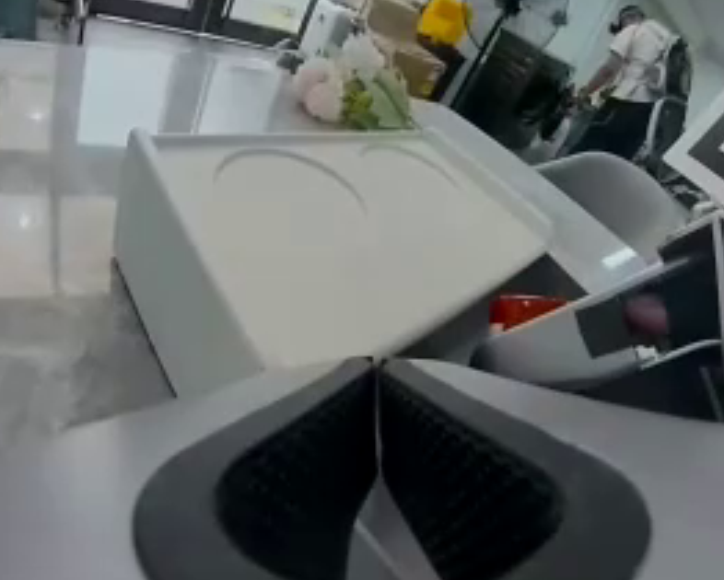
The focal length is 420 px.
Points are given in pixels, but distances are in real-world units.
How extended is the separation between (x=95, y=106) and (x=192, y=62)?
16.9 centimetres

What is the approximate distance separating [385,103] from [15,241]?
38.2 centimetres

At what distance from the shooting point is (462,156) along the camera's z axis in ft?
1.002

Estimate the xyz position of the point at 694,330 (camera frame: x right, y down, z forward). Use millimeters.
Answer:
(118, 22, 132)

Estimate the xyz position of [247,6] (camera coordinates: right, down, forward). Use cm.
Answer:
(-77.3, -177.3, 220.6)

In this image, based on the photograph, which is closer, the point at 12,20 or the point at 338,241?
the point at 338,241

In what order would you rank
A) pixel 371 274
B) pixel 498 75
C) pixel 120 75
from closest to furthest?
1. pixel 371 274
2. pixel 120 75
3. pixel 498 75

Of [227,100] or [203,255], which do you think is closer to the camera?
[203,255]

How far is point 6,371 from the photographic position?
0.535ft

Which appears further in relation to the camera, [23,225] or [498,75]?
[498,75]

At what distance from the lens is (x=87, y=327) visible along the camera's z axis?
195mm

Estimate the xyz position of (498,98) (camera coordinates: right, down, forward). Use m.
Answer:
(1.088, -1.454, 2.910)

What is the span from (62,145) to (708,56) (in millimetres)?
6849

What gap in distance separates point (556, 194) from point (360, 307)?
1.842 feet

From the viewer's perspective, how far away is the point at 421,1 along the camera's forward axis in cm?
272.5

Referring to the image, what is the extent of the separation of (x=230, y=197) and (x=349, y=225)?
5.8 cm

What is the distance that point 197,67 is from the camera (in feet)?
1.372

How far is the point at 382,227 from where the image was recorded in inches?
8.28

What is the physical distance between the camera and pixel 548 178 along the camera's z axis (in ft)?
2.615

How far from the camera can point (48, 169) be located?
0.237m

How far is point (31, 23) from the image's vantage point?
1213mm

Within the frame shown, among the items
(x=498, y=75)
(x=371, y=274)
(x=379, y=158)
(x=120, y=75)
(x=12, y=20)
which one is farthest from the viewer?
(x=498, y=75)
